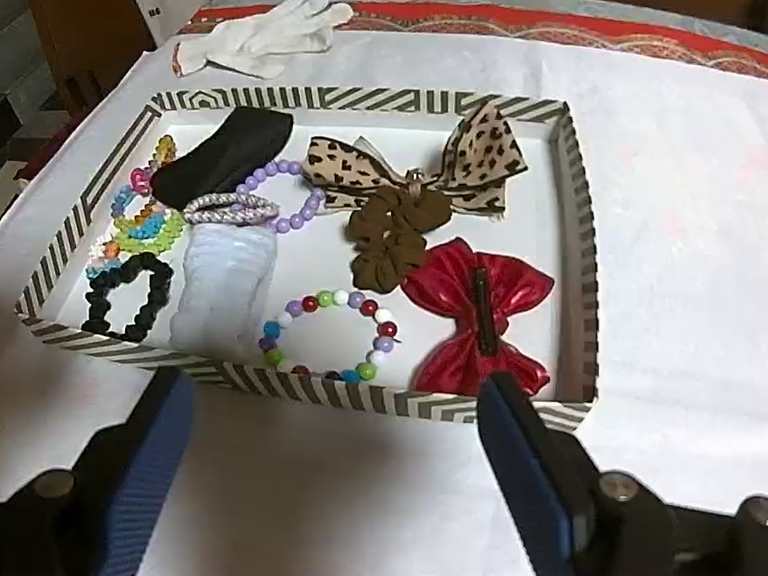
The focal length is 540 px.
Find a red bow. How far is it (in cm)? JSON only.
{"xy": [478, 290], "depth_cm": 27.6}
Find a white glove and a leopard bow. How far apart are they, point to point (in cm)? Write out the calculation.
White glove: at (254, 45), depth ≈ 51.3 cm
Leopard bow: at (483, 156), depth ≈ 31.6 cm
Difference in the image plane ≈ 22.3 cm
Depth difference = 51.3 − 31.6 = 19.7 cm
Total distance = √(difference in the image plane² + depth difference²) = √(22.3² + 19.7²) = 29.8 cm
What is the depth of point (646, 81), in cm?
41.1
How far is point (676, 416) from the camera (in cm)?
22.8
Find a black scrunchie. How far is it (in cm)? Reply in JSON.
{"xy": [143, 262], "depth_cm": 33.3}
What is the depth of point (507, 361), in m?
0.249
